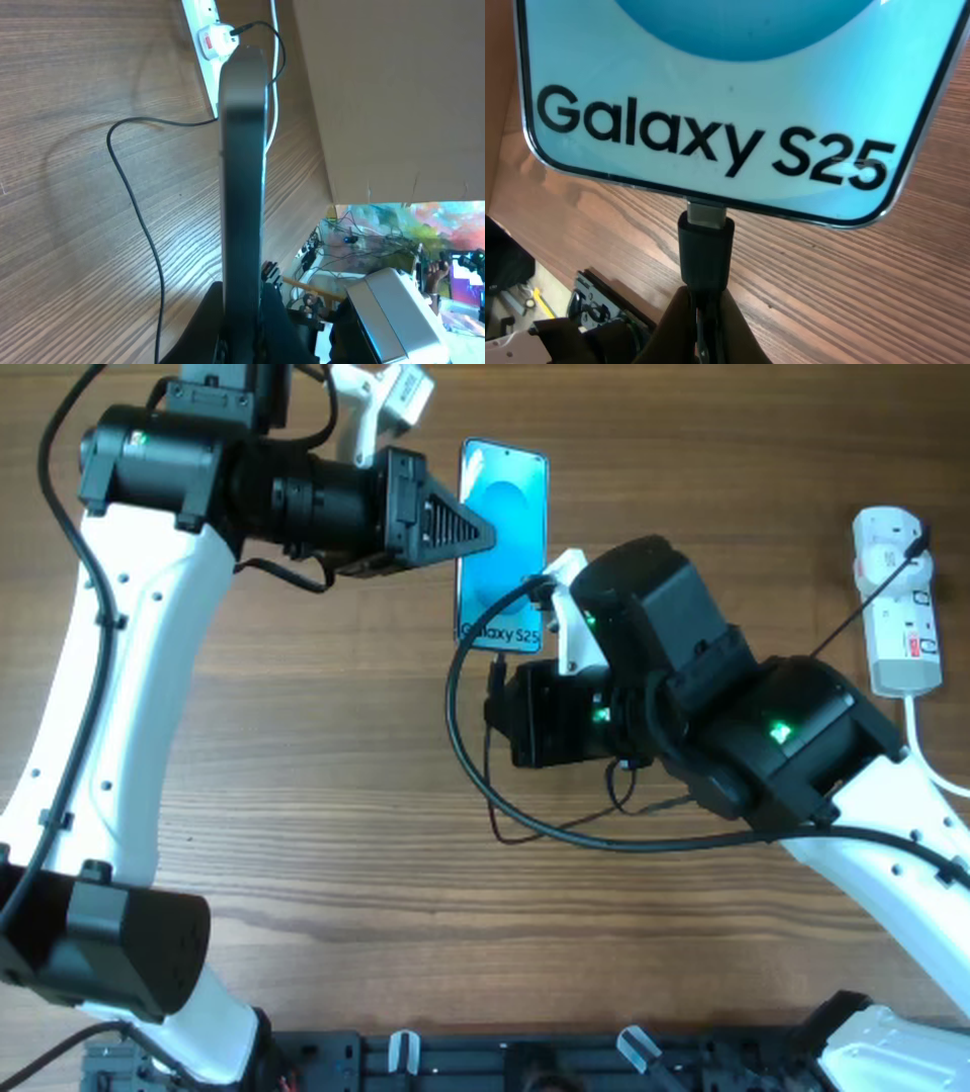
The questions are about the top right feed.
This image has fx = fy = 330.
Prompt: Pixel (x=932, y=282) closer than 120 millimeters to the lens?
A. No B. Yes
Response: A

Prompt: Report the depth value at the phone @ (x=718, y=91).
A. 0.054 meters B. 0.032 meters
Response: A

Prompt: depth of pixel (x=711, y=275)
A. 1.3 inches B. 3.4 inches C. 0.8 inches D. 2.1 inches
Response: B

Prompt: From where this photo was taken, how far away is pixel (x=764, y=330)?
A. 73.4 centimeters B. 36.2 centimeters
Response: B

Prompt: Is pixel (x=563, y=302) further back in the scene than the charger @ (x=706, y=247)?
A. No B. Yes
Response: B

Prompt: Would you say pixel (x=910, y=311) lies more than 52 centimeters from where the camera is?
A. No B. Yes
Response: A

